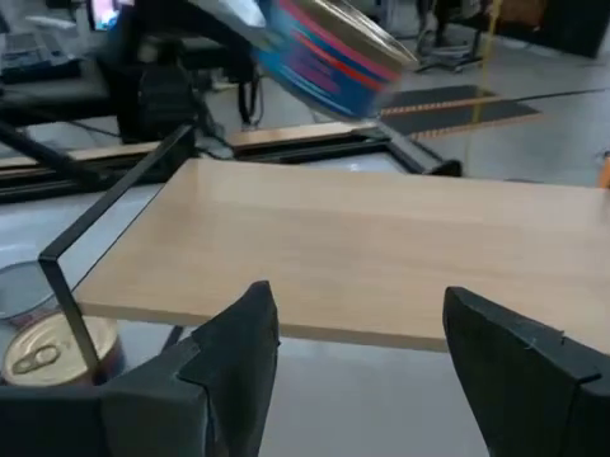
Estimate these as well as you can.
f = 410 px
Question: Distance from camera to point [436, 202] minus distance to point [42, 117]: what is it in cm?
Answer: -49.5cm

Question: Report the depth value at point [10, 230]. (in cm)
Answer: 55.7cm

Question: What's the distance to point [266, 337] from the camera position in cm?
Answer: 9.2cm

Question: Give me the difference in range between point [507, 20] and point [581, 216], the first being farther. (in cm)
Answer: 457.8cm

